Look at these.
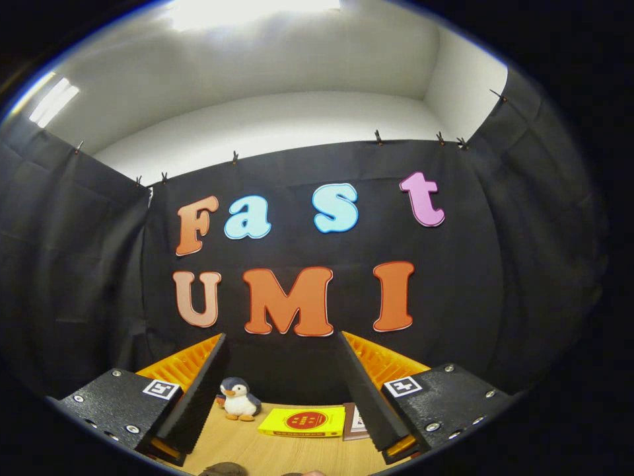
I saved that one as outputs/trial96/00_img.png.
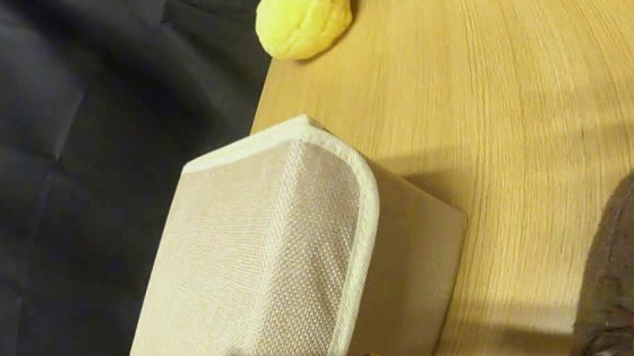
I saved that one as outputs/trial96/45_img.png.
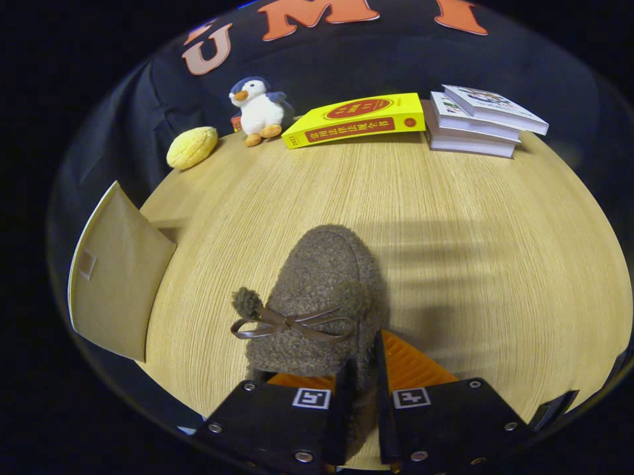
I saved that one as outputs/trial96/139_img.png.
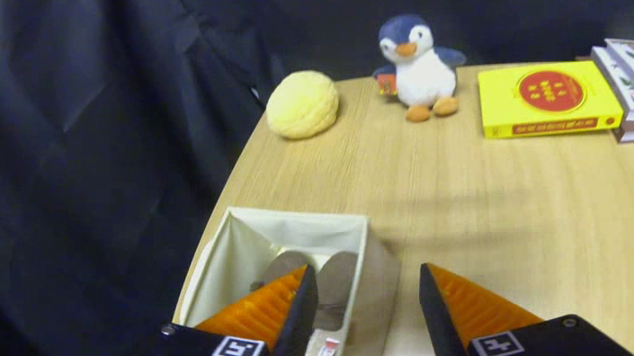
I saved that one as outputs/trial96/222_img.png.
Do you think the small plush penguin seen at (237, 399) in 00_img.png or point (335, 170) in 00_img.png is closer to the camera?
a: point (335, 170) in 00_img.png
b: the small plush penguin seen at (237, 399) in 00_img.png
b
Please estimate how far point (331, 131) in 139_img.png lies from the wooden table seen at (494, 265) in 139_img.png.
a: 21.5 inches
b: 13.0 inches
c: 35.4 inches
b
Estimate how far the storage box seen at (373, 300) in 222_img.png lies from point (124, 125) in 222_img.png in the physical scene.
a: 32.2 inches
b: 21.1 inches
a
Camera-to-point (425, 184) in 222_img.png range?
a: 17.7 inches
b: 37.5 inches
a
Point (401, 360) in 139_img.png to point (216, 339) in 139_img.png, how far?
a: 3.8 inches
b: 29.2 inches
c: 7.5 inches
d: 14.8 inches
c
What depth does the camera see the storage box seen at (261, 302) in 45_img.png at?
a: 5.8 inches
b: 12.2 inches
a
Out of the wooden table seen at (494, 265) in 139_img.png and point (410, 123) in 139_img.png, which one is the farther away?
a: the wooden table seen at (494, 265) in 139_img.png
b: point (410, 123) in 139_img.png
b
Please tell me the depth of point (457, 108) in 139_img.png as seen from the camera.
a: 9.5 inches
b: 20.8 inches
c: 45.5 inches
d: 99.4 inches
a
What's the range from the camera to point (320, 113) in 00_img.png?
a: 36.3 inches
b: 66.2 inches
b
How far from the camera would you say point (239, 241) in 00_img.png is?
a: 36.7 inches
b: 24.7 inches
a
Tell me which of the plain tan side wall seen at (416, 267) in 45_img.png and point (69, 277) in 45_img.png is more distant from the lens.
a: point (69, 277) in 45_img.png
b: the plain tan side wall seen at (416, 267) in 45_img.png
a
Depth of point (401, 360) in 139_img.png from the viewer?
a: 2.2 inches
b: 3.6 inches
b
